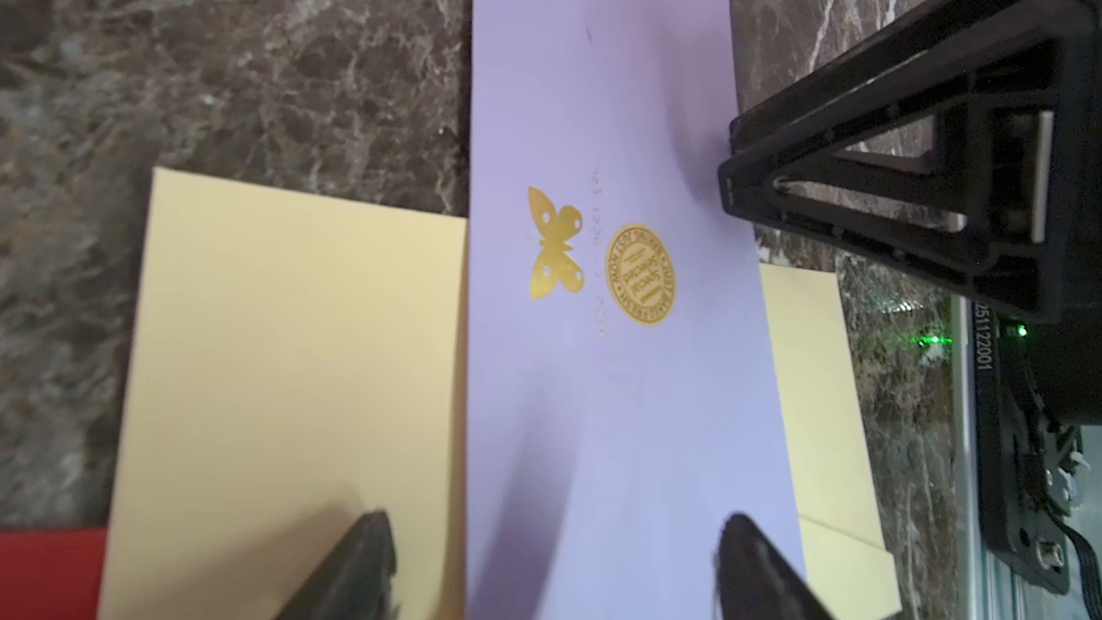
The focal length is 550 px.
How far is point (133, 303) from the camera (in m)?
0.087
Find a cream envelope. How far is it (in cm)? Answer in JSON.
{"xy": [294, 404], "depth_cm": 9.5}
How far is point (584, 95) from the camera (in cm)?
15.4
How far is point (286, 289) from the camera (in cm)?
9.9
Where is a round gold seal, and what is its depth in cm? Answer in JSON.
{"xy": [641, 274], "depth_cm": 15.1}
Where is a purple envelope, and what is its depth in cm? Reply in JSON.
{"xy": [625, 437], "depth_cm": 13.4}
